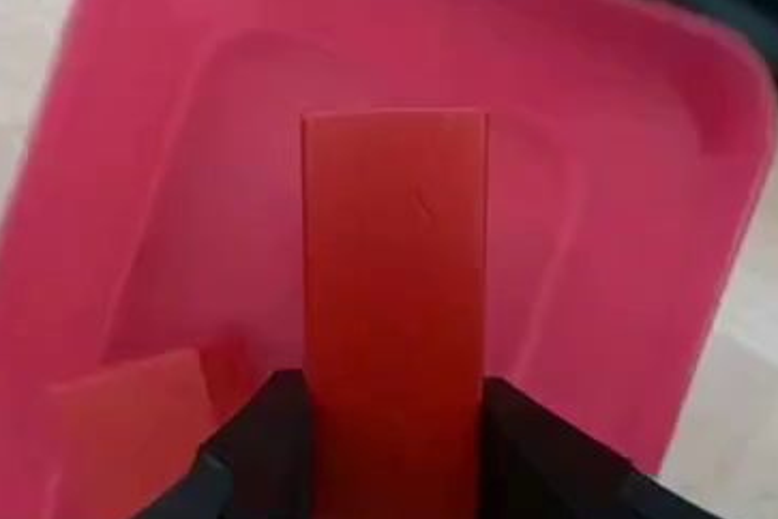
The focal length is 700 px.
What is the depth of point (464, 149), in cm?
8.6
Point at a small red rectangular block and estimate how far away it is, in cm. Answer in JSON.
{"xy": [391, 159], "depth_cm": 8.7}
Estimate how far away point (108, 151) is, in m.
0.184
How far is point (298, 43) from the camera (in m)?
0.187
